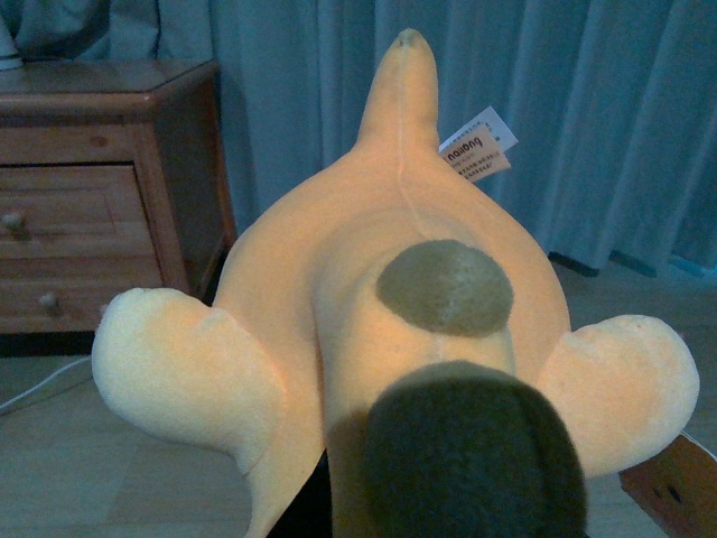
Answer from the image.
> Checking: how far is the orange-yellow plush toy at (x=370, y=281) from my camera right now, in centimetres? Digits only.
7.8
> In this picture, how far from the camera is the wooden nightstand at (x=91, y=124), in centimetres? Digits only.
61.8
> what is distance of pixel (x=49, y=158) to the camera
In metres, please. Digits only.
0.638
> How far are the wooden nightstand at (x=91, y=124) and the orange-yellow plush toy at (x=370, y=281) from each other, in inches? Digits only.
27.2
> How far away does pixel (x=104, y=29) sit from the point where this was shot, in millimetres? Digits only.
882
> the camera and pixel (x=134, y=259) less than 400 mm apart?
no
